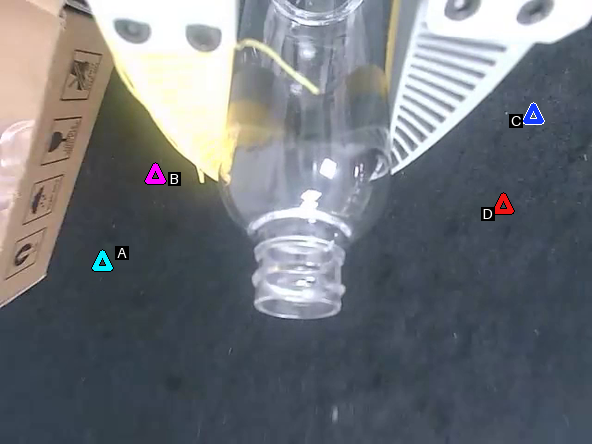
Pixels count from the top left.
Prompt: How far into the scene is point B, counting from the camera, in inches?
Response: Roughly 8.7 inches.

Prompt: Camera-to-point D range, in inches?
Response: Depth: 8.5 inches.

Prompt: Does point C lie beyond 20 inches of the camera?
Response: no

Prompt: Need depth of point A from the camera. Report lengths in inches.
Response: Close to 9.3 inches.

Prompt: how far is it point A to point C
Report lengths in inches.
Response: 9.3 inches or so.

